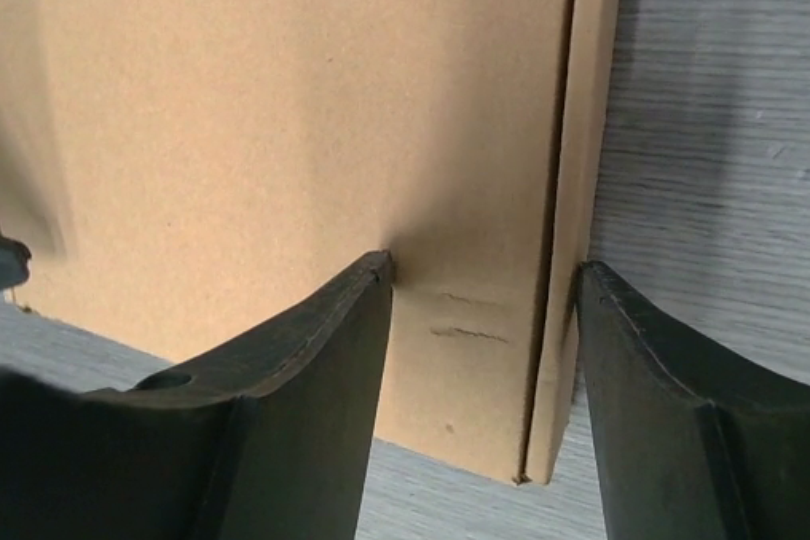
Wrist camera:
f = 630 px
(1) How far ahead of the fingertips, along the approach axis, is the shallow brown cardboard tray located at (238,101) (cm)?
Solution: ~3.8 cm.
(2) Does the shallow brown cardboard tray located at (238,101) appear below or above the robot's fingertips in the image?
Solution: Above.
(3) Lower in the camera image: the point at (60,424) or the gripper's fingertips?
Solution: The point at (60,424).
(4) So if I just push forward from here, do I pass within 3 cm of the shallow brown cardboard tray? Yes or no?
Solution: No.
